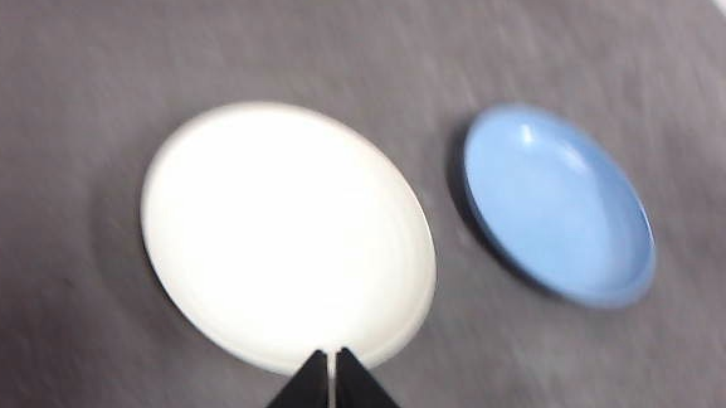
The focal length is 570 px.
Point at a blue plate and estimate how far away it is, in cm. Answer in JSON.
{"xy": [559, 204], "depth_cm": 53.7}
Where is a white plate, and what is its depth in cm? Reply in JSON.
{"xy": [287, 234], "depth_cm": 40.0}
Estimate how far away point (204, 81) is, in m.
0.44
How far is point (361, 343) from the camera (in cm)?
36.7
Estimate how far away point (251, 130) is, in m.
0.42
